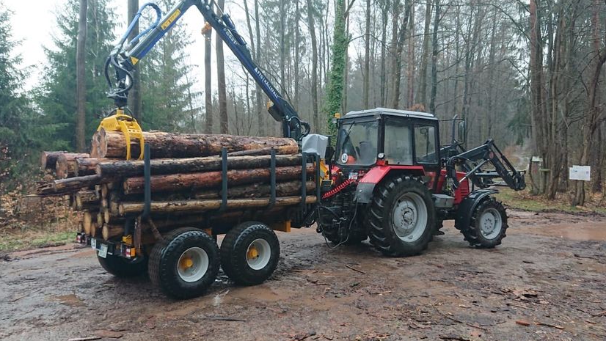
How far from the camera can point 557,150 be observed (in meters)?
15.9

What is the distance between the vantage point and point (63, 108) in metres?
14.5

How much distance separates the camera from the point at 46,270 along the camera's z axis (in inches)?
250

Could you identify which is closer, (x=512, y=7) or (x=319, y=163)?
(x=319, y=163)

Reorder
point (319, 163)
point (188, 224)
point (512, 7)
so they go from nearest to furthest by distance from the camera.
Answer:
point (188, 224) < point (319, 163) < point (512, 7)

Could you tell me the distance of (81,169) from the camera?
4.65 meters

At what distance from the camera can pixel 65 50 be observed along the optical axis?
50.1 ft

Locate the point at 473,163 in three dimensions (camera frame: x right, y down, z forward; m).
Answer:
(3.32, -0.13, 8.32)

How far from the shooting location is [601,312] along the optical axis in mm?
4414

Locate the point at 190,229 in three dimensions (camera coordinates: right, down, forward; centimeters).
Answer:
(-130, 69, 490)

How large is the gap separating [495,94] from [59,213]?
98.9ft

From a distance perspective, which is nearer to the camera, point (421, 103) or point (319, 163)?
point (319, 163)

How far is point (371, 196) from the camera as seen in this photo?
662cm

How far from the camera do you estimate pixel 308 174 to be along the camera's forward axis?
6.15 meters

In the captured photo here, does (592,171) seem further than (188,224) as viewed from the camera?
Yes

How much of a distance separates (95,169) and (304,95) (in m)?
30.8

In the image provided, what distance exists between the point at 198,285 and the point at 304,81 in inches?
1100

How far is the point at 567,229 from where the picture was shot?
10.1 metres

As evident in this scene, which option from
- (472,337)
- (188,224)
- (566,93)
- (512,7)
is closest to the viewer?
(472,337)

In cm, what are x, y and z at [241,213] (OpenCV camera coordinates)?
(-81, 57, 560)

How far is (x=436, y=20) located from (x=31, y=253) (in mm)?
18107

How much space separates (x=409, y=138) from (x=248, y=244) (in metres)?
3.51

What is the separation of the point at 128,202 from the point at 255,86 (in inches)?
842
